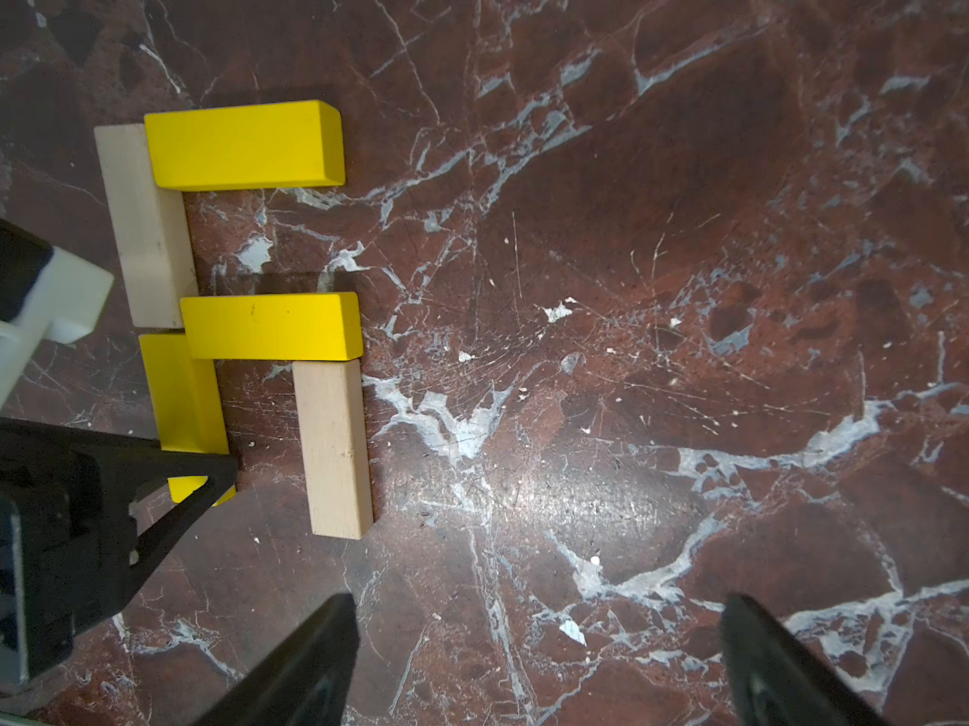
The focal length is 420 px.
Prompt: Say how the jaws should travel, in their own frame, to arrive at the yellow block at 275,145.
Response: Using the gripper's own axes, the move from the fingertips to the yellow block at 275,145 is 11.8cm to the left, 8.9cm up and 14.2cm forward.

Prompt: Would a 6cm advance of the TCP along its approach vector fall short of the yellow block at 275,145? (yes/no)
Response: Yes

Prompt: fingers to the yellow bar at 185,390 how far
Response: From the fingertips, the distance to the yellow bar at 185,390 comes to 22.9cm.

